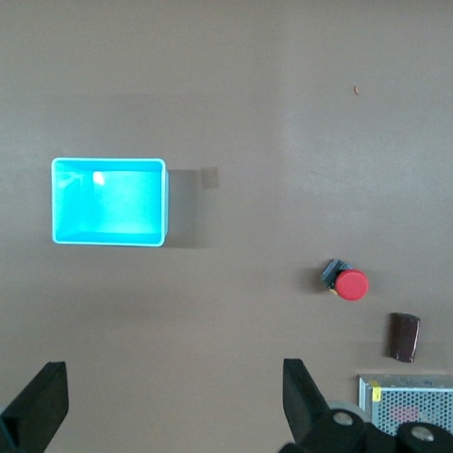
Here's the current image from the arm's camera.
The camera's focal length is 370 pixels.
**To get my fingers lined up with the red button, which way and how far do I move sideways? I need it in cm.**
19.5 right

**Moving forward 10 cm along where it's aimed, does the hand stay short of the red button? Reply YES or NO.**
YES

